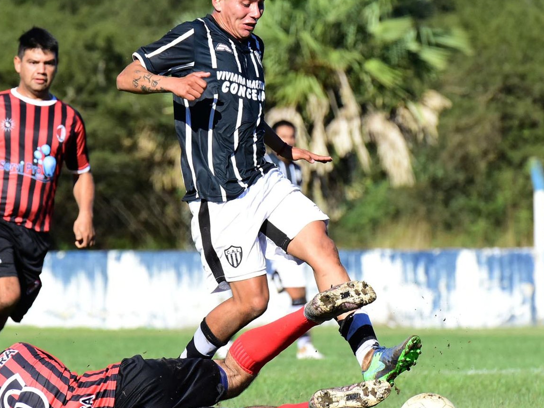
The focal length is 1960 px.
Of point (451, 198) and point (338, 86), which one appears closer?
point (338, 86)

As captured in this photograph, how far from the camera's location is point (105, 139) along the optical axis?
5710 centimetres

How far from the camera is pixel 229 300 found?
10.5 metres

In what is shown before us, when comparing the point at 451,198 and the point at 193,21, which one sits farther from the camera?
the point at 451,198

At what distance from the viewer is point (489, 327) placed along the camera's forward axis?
3644 cm

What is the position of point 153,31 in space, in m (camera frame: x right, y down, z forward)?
(-3.89, -5.63, 64.12)

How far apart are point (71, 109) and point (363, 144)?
28.6m

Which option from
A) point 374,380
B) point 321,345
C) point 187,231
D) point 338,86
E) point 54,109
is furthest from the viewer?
point 187,231

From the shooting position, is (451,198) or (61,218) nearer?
(61,218)

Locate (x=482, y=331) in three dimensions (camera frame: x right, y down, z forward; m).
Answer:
(3.79, 2.29, 35.46)

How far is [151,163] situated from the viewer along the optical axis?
58.1 m

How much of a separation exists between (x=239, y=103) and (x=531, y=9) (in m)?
55.9

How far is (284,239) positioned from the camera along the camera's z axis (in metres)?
10.2

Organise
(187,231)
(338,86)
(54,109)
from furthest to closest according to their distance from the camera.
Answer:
(187,231), (338,86), (54,109)

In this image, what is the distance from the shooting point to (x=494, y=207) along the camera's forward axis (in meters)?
73.6

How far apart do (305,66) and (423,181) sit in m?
32.2

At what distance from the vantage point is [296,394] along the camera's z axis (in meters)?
13.5

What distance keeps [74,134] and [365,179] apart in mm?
46848

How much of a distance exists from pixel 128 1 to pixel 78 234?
59756 mm

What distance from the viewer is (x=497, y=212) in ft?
242

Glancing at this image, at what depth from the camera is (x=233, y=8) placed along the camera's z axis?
10490mm

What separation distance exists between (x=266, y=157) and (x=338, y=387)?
12.1 feet

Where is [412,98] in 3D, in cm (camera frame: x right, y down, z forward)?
(303, -228, 4254)
